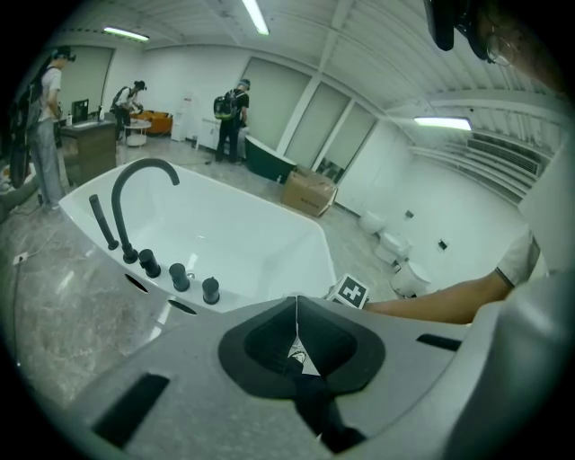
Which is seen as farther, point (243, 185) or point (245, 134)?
point (245, 134)

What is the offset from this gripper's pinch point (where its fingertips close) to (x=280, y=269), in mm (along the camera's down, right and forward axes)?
(240, -89, 889)

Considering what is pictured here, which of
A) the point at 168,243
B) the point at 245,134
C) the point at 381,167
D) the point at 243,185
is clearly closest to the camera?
the point at 168,243

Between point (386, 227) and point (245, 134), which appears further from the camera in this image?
point (386, 227)

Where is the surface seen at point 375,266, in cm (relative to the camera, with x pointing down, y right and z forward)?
(62.2, 143.2, 208.1)

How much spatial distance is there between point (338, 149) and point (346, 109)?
1.029 m

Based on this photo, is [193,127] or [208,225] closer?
[208,225]

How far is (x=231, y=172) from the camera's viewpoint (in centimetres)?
235.4

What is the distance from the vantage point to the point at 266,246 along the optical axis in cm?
102.2

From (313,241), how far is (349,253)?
1.356 m

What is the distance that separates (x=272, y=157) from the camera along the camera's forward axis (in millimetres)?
2564

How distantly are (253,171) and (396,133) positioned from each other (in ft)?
12.357

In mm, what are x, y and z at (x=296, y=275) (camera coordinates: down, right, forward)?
(307, 31, 894)

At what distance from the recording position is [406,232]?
2.578 metres

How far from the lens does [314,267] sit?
778 mm

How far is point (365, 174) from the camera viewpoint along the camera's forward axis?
10.589 ft

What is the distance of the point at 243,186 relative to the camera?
215.9 cm

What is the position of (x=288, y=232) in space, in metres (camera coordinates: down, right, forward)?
(0.015, -0.019, 0.989)

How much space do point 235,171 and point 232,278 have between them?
2.348m

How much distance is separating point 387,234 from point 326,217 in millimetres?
1299

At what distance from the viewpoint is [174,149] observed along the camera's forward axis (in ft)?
7.166

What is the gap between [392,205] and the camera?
10.469ft

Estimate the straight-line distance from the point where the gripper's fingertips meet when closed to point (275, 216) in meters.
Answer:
0.847

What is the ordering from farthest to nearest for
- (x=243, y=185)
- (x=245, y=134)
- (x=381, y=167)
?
(x=381, y=167) → (x=245, y=134) → (x=243, y=185)

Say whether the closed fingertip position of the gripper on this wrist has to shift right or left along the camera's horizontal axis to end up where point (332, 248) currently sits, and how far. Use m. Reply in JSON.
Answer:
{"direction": "right", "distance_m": 0.592}

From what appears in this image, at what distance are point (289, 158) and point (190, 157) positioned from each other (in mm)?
2326

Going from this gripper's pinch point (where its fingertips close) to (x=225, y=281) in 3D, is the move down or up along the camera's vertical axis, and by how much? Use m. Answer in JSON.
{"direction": "down", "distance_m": 0.288}
